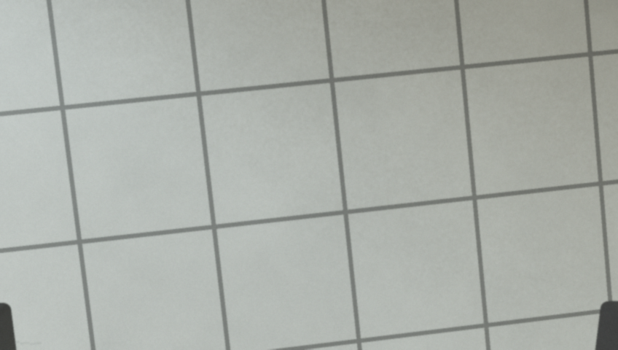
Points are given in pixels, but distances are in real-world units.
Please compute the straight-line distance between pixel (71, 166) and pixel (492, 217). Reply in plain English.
Looks like 117 millimetres.
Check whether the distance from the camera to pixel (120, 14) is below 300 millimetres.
Yep.
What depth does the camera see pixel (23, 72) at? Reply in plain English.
Roughly 149 millimetres.
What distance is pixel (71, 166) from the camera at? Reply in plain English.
About 151 millimetres.
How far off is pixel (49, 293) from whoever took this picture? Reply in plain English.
About 152 millimetres from the camera.
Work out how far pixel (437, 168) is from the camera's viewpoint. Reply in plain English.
Roughly 156 millimetres from the viewpoint.
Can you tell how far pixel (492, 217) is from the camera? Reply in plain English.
Pixel (492, 217) sits about 157 millimetres away.
